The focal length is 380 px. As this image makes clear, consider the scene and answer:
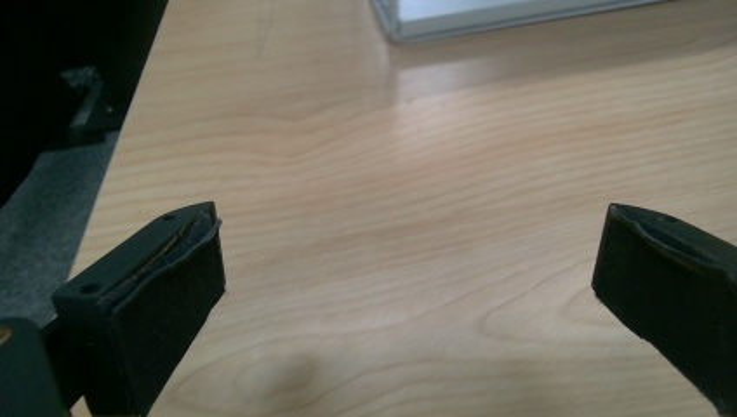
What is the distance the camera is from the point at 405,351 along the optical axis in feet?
0.416

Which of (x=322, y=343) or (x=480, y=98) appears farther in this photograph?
(x=480, y=98)

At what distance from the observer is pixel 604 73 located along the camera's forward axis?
0.676 feet

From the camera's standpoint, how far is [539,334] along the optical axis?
0.127 meters

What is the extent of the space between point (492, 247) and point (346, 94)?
119 mm

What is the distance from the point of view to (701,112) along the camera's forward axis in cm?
18.2

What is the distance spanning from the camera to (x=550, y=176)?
0.166 metres

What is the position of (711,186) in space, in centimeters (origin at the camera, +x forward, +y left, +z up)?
(15.6, -14.3, 0.9)

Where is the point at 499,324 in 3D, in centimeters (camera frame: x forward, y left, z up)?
(13.0, -4.5, -4.0)

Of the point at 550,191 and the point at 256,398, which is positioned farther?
the point at 550,191

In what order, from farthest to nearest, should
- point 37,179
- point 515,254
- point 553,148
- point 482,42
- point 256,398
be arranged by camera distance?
point 37,179, point 482,42, point 553,148, point 515,254, point 256,398

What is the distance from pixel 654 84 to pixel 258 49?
233 millimetres

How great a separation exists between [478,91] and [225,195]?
0.143 meters

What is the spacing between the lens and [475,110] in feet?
0.643

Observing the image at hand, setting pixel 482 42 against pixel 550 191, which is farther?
pixel 482 42

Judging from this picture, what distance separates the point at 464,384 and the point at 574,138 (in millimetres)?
127

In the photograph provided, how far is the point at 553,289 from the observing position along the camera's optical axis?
5.33 inches

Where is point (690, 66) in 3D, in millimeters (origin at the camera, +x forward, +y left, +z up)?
(203, -175, 77)

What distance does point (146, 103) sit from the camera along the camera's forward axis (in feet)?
0.732

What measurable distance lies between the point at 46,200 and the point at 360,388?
1541 mm

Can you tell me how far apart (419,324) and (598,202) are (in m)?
0.092

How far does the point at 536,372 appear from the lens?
0.120m

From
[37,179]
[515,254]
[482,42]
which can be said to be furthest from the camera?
[37,179]
